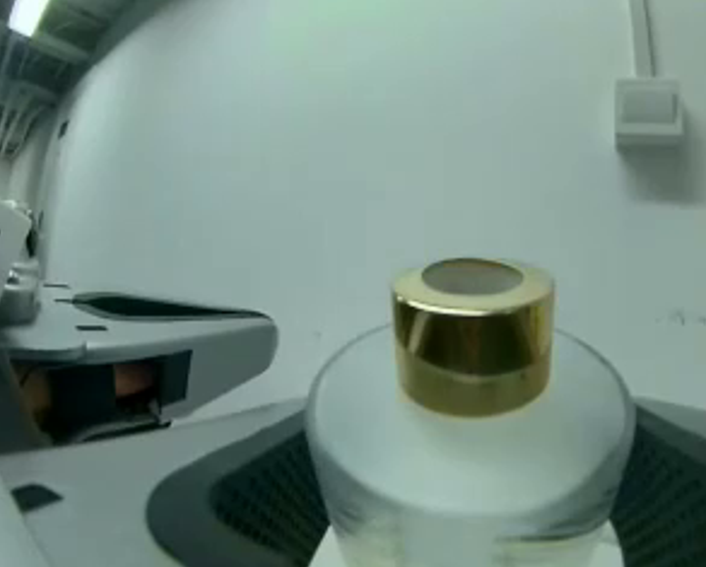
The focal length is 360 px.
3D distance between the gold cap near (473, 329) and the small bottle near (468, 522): 4 centimetres
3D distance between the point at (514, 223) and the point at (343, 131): 37 centimetres
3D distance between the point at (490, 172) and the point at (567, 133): 13 centimetres
